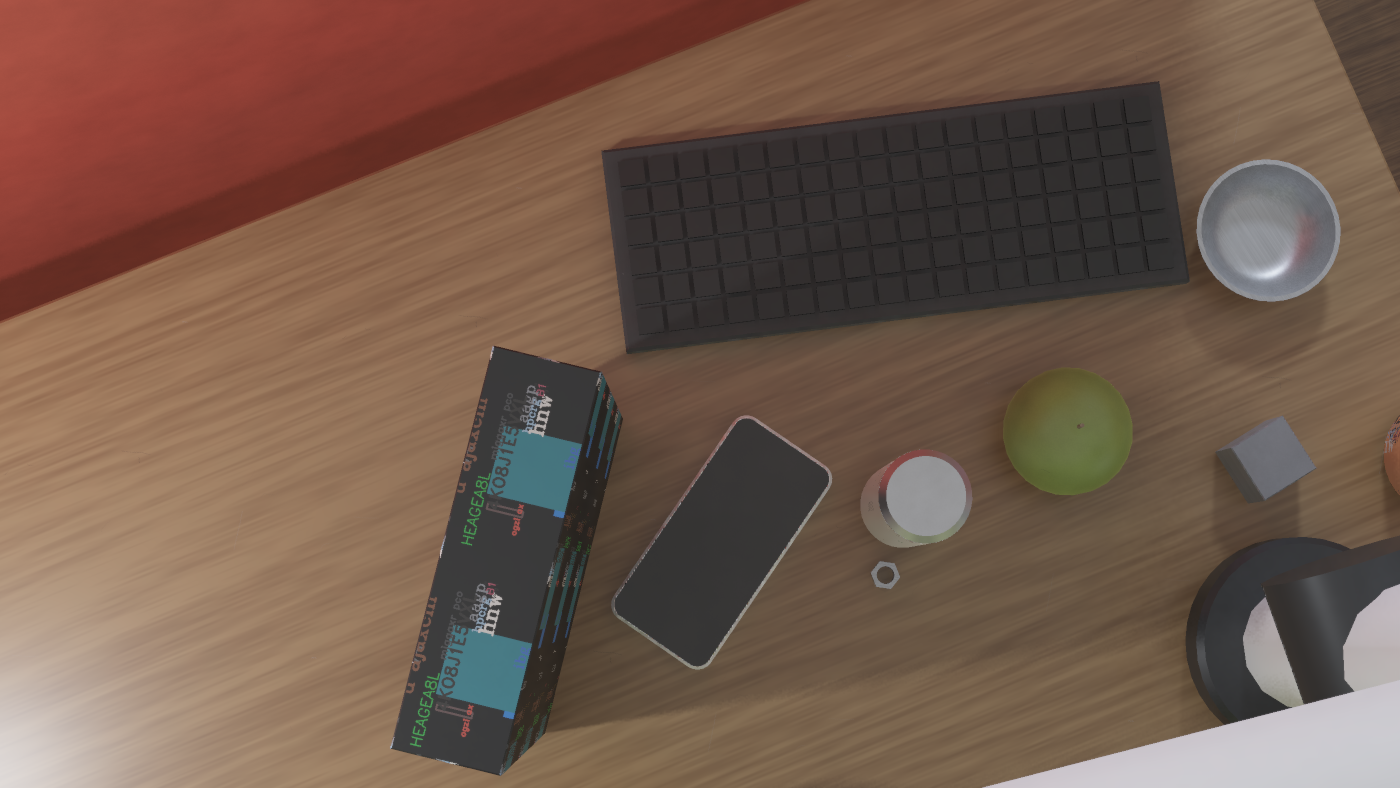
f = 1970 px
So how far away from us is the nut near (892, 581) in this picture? 4.0 feet
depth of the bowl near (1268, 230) 4.1 feet
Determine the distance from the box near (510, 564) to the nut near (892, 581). 1.1 feet
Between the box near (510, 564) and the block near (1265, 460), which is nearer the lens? the box
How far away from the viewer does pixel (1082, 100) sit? 4.1 feet
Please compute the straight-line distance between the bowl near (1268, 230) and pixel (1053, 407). 0.7 feet
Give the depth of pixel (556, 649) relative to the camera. 3.7 feet
